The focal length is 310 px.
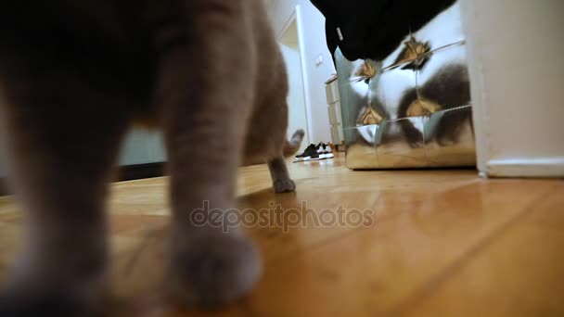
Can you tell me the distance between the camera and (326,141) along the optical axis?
14.1 feet

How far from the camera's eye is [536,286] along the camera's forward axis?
35 cm

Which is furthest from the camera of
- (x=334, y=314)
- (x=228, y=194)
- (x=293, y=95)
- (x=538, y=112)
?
(x=293, y=95)

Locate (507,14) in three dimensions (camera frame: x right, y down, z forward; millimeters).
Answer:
(669, -427, 909)

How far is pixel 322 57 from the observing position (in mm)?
3990

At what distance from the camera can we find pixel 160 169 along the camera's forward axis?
132 inches

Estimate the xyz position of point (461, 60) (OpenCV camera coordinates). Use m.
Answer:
(0.74, -0.40, 1.26)

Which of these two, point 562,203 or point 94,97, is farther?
point 562,203

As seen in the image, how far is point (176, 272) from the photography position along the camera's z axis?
0.34m

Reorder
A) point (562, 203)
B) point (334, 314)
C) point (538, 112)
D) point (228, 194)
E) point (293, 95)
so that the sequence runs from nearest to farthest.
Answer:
point (334, 314), point (228, 194), point (562, 203), point (538, 112), point (293, 95)

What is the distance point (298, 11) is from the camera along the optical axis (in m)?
4.54

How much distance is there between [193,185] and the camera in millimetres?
366

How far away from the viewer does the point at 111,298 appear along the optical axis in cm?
39

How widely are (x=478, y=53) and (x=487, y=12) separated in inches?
4.7

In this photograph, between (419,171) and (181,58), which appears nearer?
(181,58)

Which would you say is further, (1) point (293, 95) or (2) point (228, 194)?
(1) point (293, 95)

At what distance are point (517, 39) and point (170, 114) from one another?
1021mm

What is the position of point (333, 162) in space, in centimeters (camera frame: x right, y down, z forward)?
(44, 4, 264)

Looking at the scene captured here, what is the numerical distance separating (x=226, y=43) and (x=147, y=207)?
101cm

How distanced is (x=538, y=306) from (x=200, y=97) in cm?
43

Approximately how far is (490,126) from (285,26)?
185 inches

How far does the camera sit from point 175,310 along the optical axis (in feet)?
1.15

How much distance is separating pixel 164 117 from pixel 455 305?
15.6 inches
